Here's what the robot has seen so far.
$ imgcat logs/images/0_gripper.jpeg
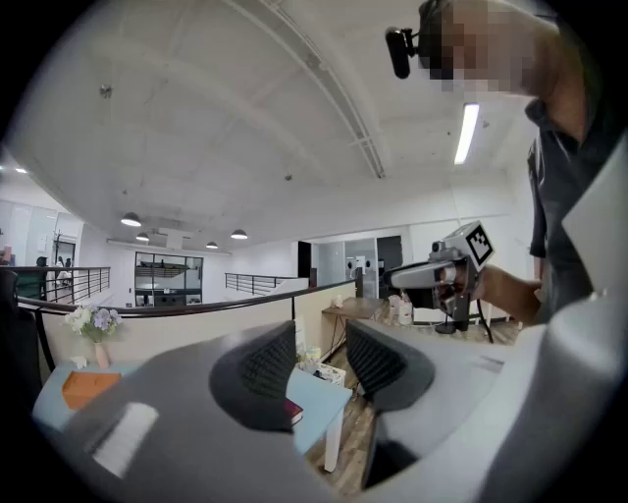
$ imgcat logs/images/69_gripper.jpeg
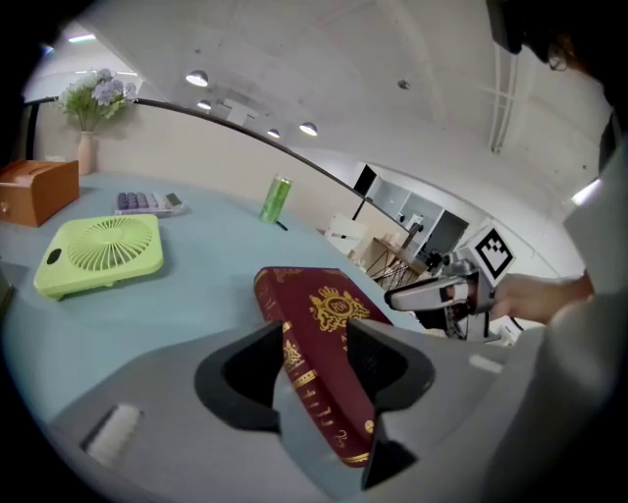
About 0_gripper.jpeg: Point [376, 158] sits 267 cm from the camera.
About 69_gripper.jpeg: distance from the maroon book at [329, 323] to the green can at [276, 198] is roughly 37 cm
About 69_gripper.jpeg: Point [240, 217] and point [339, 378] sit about 42 cm from each other.
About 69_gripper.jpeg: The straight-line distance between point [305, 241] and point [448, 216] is 561 cm.
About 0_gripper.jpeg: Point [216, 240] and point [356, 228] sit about 636 cm from each other.
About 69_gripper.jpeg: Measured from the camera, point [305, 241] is 47 cm away.
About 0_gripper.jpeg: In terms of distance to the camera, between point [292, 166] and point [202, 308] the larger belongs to point [292, 166].
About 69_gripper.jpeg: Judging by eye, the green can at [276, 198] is 41 cm from the camera.
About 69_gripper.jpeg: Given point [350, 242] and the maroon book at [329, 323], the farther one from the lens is point [350, 242].
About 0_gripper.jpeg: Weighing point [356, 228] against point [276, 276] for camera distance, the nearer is point [356, 228].
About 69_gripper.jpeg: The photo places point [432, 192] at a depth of 367 cm.
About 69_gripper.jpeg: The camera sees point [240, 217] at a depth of 39 cm.
